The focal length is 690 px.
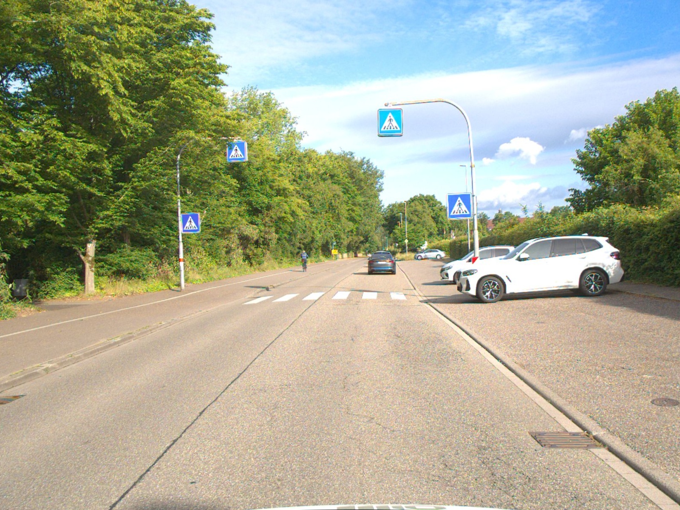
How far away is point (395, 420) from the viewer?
6583mm

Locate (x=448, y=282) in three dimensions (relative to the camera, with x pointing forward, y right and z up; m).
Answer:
(30.44, 4.82, -1.18)

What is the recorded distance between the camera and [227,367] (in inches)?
389

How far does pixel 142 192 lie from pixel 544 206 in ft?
75.2

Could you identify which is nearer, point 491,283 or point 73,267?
point 491,283

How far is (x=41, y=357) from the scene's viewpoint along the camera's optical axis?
11799 mm

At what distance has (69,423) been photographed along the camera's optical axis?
697cm

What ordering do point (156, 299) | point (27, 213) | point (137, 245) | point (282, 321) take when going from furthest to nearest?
point (137, 245), point (156, 299), point (27, 213), point (282, 321)

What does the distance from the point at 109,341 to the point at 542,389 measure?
901 cm

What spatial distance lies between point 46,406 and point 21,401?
79cm

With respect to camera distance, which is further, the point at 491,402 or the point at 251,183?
the point at 251,183

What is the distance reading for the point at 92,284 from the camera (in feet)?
85.4

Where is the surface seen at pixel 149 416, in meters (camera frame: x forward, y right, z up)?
(6.98, -1.92, -1.55)

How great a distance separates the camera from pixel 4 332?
52.3 ft

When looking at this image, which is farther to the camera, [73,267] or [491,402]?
[73,267]

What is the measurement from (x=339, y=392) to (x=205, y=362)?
11.0 feet

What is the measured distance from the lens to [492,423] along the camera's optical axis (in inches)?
249

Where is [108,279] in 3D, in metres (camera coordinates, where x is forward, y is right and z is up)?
(27.29, -9.14, -0.92)

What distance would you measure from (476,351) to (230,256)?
4071 cm

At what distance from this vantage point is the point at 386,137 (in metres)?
21.9

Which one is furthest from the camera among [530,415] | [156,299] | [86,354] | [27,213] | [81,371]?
[156,299]

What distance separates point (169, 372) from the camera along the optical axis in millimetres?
9912

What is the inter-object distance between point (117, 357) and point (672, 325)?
32.6ft
